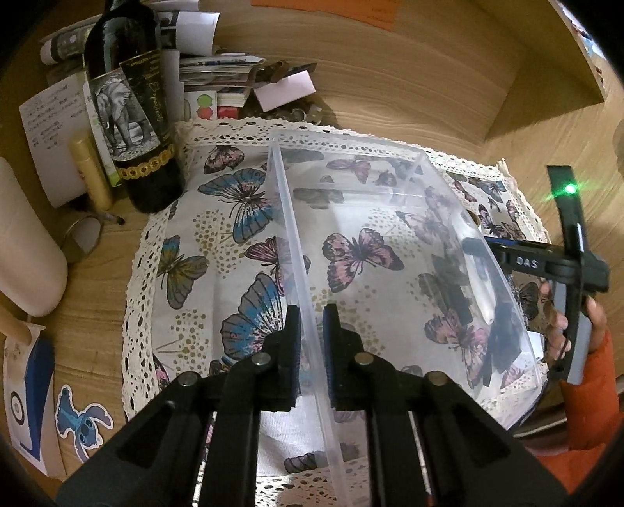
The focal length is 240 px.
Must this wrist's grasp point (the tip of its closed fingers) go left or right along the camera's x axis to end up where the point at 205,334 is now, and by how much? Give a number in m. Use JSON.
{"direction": "left", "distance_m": 0.075}

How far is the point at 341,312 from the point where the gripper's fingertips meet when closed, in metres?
0.059

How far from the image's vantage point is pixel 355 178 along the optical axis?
0.240 m

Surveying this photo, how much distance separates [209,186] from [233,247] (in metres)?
0.085

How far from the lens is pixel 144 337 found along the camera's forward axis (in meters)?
0.138

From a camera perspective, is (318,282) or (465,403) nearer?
(465,403)

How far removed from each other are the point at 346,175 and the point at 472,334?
0.681 feet

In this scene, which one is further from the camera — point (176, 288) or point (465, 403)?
point (176, 288)

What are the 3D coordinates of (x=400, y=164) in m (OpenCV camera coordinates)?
(0.092, -0.090, 0.225)

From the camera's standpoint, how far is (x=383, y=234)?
0.241 metres

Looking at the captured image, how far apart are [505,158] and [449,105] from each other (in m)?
0.173

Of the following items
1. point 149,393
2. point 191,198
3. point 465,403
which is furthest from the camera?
point 191,198

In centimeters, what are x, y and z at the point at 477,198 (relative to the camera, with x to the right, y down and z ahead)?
(29.2, -9.3, 34.1)

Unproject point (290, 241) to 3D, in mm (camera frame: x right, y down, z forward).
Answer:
(-11, -5, 127)

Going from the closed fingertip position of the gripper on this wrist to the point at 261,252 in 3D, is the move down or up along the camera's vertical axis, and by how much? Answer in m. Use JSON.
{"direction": "up", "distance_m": 0.034}

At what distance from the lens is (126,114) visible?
0.404 feet

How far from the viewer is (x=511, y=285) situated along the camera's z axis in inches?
9.48

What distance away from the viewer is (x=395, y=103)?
346 millimetres

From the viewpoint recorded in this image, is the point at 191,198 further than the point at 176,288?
Yes

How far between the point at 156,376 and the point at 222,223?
145 mm

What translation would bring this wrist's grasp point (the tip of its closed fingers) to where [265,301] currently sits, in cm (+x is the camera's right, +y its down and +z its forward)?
(-3.5, 0.3, 4.5)

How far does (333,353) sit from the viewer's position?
8.2 cm

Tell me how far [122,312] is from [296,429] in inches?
6.54

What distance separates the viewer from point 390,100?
34.0 centimetres

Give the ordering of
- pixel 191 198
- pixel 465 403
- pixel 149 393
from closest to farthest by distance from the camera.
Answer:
1. pixel 465 403
2. pixel 149 393
3. pixel 191 198

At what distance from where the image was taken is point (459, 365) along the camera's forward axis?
0.169m

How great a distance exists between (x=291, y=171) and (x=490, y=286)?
202 millimetres
